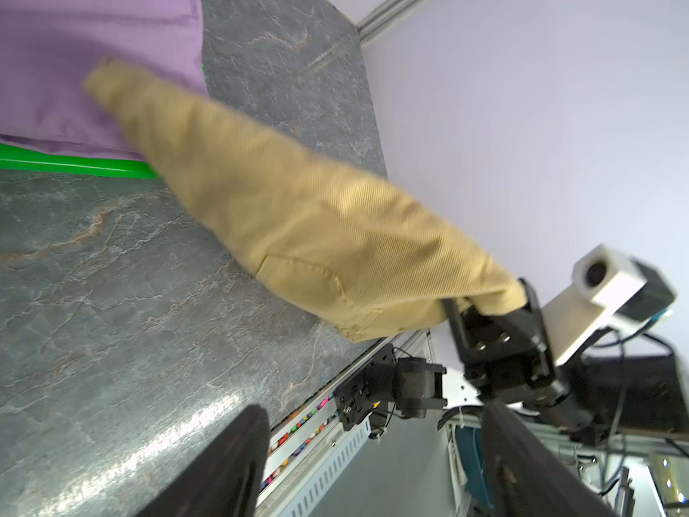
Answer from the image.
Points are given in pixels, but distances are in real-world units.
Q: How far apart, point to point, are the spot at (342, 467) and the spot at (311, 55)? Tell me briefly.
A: Approximately 71.3 cm.
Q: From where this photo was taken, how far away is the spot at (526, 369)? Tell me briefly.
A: About 20.9 cm from the camera.
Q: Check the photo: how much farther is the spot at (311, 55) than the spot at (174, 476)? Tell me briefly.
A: Just about 27.5 cm.
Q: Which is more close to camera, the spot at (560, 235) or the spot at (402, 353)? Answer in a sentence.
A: It's the spot at (560, 235).
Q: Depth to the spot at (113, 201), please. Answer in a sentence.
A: The depth is 30.2 cm.
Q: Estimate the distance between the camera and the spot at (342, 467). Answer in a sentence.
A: It's 48.3 cm away.
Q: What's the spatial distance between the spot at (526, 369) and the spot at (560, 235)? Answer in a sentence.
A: I'd say 48.6 cm.
